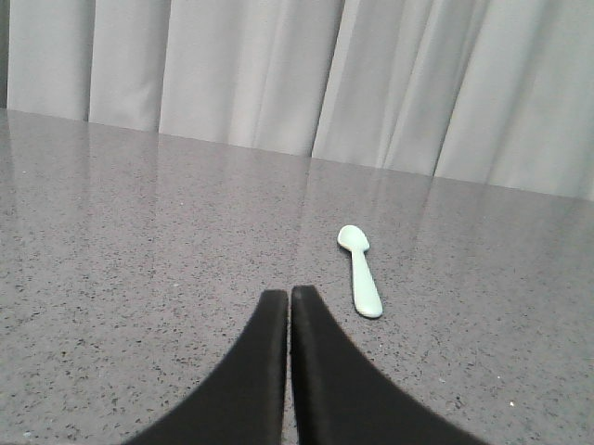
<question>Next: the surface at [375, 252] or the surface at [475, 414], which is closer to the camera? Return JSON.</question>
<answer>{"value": "surface at [475, 414]"}</answer>
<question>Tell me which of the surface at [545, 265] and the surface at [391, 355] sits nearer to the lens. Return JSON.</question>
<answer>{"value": "surface at [391, 355]"}</answer>
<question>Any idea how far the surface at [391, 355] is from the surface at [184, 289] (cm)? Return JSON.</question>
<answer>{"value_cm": 16.0}</answer>
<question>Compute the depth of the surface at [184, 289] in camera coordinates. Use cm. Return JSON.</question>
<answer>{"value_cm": 35.7}</answer>
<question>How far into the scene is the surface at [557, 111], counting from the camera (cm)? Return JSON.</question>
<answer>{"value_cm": 82.4}</answer>
